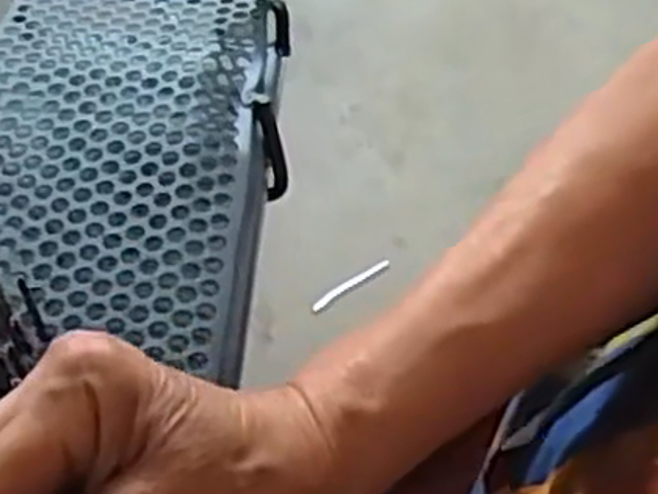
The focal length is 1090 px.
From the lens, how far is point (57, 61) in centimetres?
52.6

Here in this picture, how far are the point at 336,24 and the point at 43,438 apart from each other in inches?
47.70

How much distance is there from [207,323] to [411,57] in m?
1.016

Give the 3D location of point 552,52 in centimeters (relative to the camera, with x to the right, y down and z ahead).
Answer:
(28.3, -24.7, 140.5)

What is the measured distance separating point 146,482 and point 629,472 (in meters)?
0.156

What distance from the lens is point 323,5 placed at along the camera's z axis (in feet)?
4.749

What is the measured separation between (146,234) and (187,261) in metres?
0.022

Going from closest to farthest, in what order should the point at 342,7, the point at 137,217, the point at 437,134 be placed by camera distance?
the point at 137,217 < the point at 437,134 < the point at 342,7

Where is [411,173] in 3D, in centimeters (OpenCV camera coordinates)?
(9.5, -8.6, 127.4)

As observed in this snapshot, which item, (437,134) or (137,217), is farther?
(437,134)

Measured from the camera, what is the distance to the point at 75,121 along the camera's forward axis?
50.0 cm

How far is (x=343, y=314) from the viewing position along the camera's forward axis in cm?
114.3

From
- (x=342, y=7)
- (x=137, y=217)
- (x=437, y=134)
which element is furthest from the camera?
(x=342, y=7)

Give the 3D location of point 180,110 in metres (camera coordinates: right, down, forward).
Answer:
(-0.069, -0.063, 0.503)

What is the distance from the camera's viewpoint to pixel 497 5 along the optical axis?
1.458 metres

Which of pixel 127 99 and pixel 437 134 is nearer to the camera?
pixel 127 99

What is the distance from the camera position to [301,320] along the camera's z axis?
1.125 metres

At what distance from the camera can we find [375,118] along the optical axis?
4.403 feet

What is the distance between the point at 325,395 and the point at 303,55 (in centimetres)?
113.2

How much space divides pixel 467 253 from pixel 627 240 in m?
0.048

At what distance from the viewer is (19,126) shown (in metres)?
0.499

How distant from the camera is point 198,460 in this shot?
28.4 cm

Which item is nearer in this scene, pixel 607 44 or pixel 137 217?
pixel 137 217
